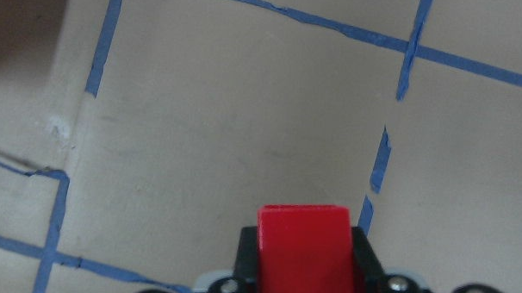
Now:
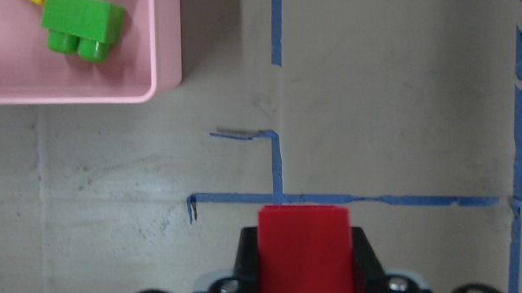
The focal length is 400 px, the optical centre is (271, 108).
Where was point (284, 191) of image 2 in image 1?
[59, 249]
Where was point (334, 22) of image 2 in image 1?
[174, 63]
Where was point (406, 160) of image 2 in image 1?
[215, 251]
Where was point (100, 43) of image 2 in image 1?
out of view
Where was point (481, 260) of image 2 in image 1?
out of view
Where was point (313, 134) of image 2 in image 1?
[113, 190]
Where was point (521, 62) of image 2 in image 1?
[378, 171]
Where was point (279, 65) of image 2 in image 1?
[94, 94]
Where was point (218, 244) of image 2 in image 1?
out of view
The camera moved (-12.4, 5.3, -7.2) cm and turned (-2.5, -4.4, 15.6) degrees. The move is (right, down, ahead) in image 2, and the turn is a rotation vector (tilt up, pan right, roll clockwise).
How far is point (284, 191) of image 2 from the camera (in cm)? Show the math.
Match in image 1: (59, 249)
Lens distortion: small
Corrected for the turn = (59, 249) rotated by (2.5, 4.4, -15.6) degrees = (140, 271)
Shift in x = 140 - 284 = -144 px
Pixels from centre = 140 - 271 = -131 px
Depth = (focal length * move right - pixels from centre * move ahead) / shift = (400 * (-12.4) - (-131) * (-7.2)) / (-144) = (-4960 - 943.2) / (-144) = -5903.2 / (-144) = 41.0 cm
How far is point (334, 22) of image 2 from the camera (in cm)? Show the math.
Match in image 1: (174, 63)
Lens distortion: small
Corrected for the turn = (174, 63) rotated by (2.5, 4.4, -15.6) degrees = (195, 70)
Shift in x = 195 - 334 = -139 px
Pixels from centre = 195 - 271 = -76 px
Depth = (focal length * move right - pixels from centre * move ahead) / shift = (400 * (-12.4) - (-76) * (-7.2)) / (-139) = (-4960 - 547.2) / (-139) = -5507.2 / (-139) = 39.6 cm
